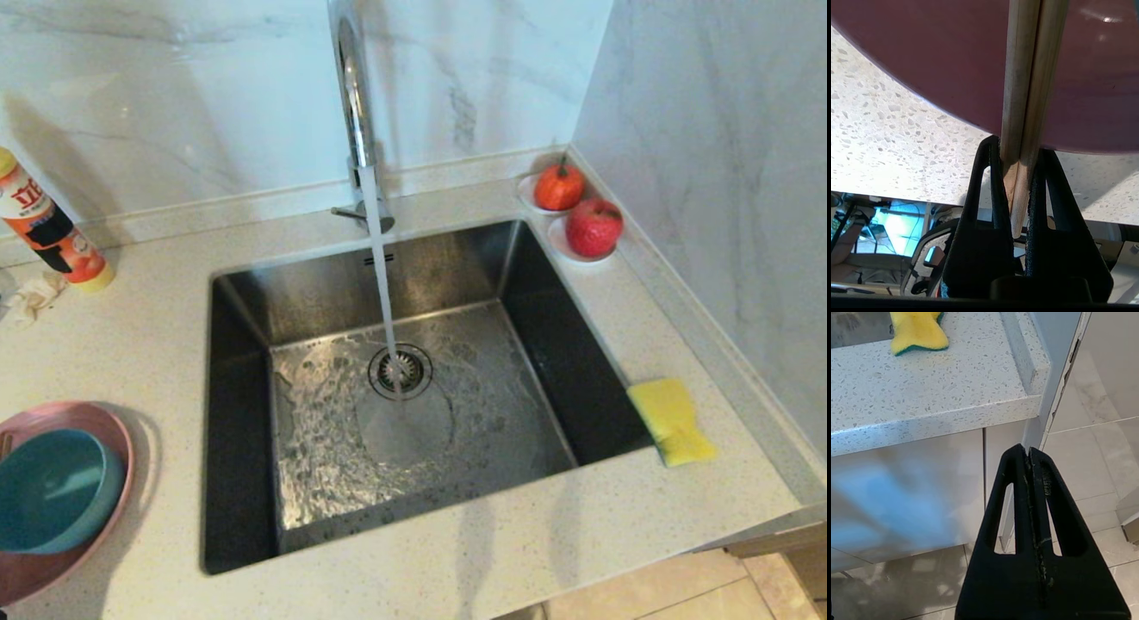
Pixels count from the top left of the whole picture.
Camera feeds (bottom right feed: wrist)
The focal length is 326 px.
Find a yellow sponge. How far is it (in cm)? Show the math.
Pixel: (916, 320)
Opposite edges: (892, 321), (939, 317)
Size in the image = sqrt((939 - 892)**2 + (321 - 317)**2) = 47 px
Actual size ~ 4.8 cm
Depth = focal length * actual size / size in the image = 326 * 4.8 / 47 = 33.3 cm
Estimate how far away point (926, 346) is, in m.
0.308
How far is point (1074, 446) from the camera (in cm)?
40.8
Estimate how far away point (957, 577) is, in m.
1.005
